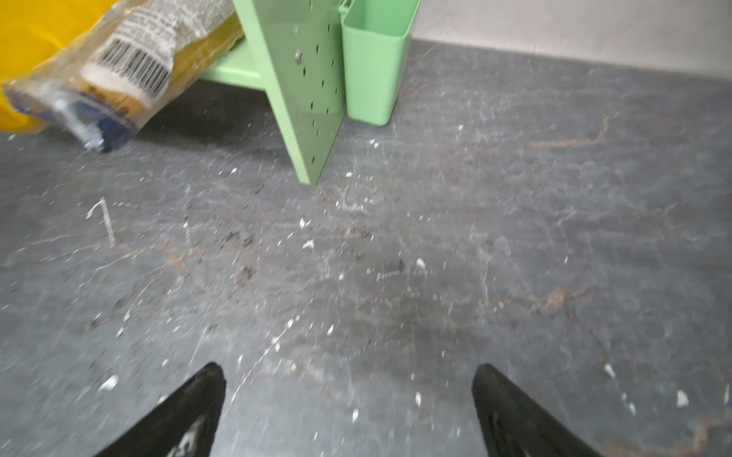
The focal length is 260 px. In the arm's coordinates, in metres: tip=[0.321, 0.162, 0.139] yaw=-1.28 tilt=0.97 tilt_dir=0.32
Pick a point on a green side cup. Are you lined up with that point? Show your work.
Green side cup: pixel (374, 66)
Going straight down, the gripper lands at: (359, 377)
Gap right in the image ≈ 0.016 m
Gap up in the image ≈ 0.247 m
Image right, in the arm's axes = (cos(yaw), sin(yaw)) = (cos(-1.28), sin(-1.28)) = (0.287, -0.958)
Image up, in the arm's axes = (-sin(yaw), cos(yaw)) = (0.958, 0.287)
Move = gap right × image right + gap up × image up = 0.016 × (0.287, -0.958) + 0.247 × (0.958, 0.287) = (0.241, 0.056) m
Target = tip + move = (0.321, 0.162) + (0.241, 0.056) = (0.562, 0.218) m
Length of the move = √(0.241² + 0.056²) = 0.247 m
Lined up (within 0.02 m)? 0.247 ≥ 0.02, so no
